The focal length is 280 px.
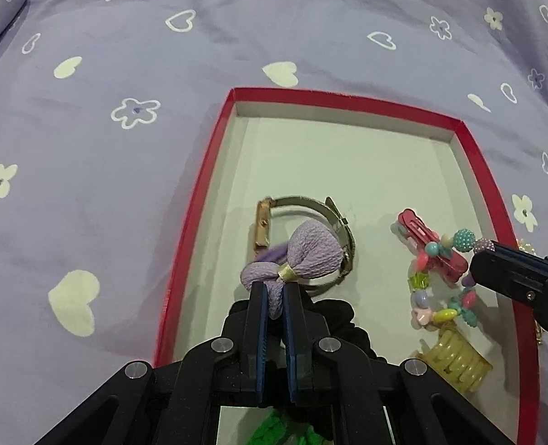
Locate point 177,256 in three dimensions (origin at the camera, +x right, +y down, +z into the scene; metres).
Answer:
(-0.048, 0.017, 0.132)

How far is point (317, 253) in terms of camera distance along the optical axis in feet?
0.407

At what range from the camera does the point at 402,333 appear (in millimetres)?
140

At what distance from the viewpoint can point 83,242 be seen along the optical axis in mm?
145

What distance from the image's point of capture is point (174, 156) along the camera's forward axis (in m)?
0.186

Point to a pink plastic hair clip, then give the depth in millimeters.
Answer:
(423, 239), 161 millimeters

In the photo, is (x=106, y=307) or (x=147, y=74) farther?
(x=147, y=74)

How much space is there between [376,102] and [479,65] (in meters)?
0.282

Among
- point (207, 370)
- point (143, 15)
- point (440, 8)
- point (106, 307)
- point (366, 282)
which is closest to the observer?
point (207, 370)

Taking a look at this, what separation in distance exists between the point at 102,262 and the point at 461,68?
17.83 inches

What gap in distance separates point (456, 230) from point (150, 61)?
12.37 inches

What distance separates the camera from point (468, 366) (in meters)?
0.102

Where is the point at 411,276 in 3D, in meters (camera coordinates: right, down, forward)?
(0.086, 0.034, 0.159)

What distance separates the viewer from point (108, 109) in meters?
0.199

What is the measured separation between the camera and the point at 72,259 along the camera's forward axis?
13.9cm

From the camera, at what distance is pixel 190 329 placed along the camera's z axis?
0.444 ft

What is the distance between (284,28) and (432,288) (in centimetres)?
29.7

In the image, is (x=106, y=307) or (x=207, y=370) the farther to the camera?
(x=106, y=307)

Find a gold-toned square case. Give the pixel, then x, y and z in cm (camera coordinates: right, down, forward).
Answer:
(263,225), at (-0.6, 0.1, 15.1)
